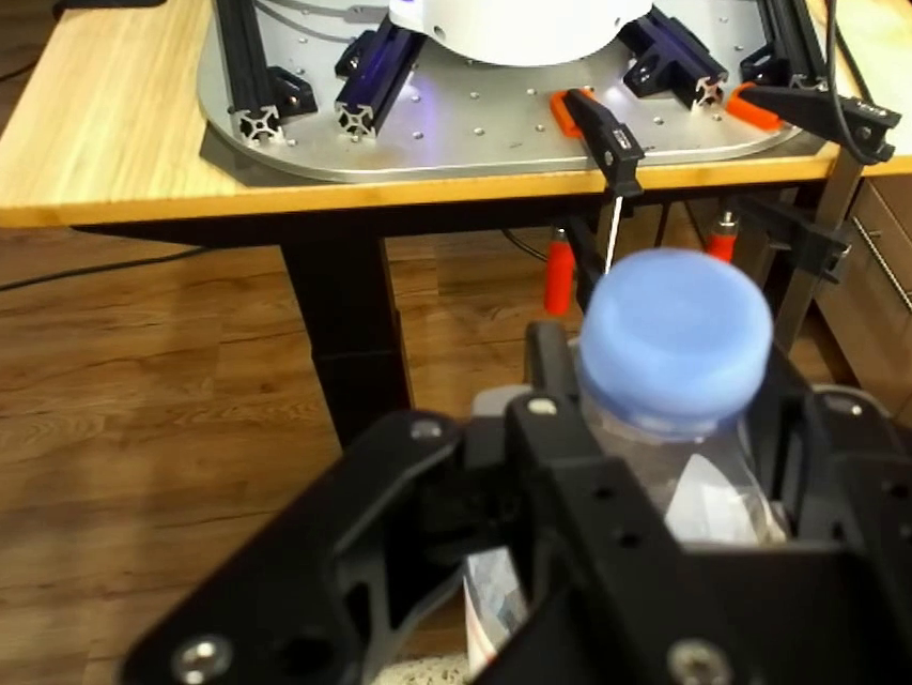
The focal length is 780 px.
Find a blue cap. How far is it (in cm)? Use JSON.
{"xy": [678, 314], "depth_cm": 14.0}
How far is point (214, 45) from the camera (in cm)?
57.5
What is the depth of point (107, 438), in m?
1.402
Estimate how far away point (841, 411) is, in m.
0.128
